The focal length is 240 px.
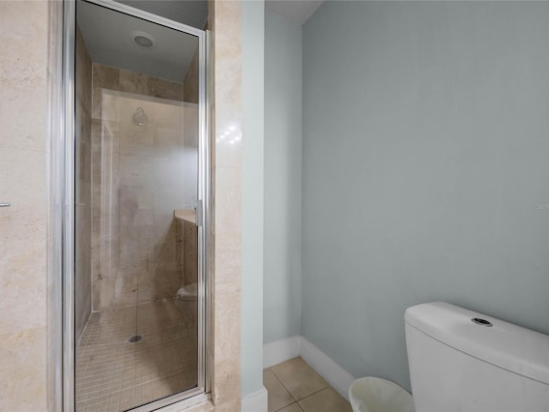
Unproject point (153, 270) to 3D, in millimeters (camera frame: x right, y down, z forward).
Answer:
(-607, 319, 1152)

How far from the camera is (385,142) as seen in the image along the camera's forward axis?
1221mm

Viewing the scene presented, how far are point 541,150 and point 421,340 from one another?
69 centimetres

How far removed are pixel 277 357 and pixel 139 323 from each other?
0.99 metres

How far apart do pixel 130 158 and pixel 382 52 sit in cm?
134

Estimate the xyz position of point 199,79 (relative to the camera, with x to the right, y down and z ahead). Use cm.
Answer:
(-38, -62, 116)

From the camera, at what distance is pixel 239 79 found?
1126 mm

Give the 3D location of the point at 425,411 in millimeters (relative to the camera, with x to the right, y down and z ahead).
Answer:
(491, 673, 816)

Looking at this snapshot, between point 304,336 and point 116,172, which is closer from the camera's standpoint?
point 116,172

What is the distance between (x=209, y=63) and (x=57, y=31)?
58cm

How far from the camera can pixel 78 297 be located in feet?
3.16

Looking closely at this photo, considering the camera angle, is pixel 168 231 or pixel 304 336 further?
pixel 304 336

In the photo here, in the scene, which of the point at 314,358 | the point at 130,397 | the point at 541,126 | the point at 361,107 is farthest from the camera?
the point at 314,358

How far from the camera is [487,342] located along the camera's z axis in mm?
697

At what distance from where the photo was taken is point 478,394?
691 millimetres

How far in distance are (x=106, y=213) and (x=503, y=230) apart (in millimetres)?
1550

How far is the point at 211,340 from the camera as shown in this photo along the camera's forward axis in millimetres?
1129

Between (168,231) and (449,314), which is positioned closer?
(449,314)

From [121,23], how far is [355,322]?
1.89m

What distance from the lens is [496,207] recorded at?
85 centimetres

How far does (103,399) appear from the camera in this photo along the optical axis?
0.99m

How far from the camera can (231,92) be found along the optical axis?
3.65 feet

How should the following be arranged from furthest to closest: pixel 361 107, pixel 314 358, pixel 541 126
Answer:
1. pixel 314 358
2. pixel 361 107
3. pixel 541 126
